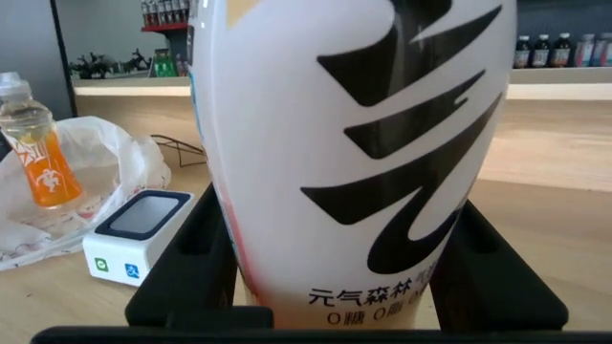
Q1. i need the depth for the spot at <273, 202>
A rough figure will do. Don't use digits.
A1. six centimetres

Q2. Can you see the scanner? (yes/no)
A2. yes

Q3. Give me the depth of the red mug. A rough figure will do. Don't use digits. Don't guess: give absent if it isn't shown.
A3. absent

Q4. What's the distance to the spot at <187, 261> from the camera position? A rough figure will do. Don't use digits.
A4. eight centimetres

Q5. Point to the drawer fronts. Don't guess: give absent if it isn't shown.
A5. absent

